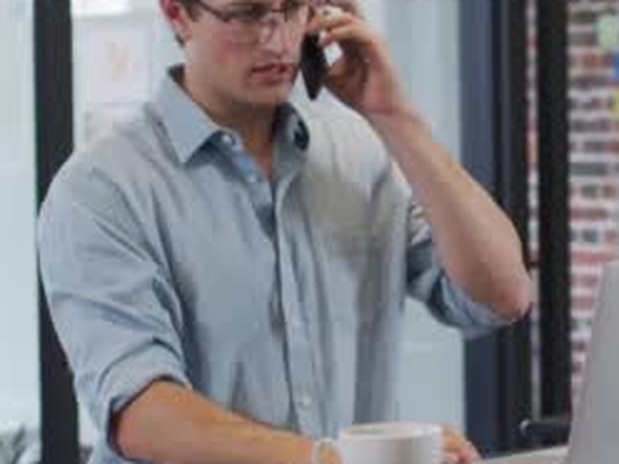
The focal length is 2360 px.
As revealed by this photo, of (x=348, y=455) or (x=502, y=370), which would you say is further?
(x=502, y=370)

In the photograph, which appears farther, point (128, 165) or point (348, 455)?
point (128, 165)

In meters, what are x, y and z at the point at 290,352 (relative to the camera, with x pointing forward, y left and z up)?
(2.77, 0.02, -0.14)

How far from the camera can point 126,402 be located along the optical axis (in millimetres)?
2553

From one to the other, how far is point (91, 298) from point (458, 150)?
2.09m

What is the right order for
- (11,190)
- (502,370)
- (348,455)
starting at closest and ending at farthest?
(348,455) → (11,190) → (502,370)

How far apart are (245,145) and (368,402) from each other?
1.19ft

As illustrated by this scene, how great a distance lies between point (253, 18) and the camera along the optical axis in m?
2.69

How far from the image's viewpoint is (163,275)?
269cm

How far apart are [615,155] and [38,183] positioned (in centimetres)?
147

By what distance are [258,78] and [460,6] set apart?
6.34ft

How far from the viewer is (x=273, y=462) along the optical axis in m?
2.40

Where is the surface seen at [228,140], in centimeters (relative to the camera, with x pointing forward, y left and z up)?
(278, 10, 11)

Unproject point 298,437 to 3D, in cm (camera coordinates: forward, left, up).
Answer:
(244, 1, -21)

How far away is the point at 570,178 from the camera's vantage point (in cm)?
479

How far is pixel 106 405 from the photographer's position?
2.57 m

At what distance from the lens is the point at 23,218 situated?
3.85 m

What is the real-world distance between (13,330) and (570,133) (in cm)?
141

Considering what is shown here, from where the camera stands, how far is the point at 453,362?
4.62m

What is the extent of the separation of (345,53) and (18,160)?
1.20 metres

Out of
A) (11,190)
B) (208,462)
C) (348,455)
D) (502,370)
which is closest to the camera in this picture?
(348,455)

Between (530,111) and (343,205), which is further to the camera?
(530,111)

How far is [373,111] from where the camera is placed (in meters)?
2.76
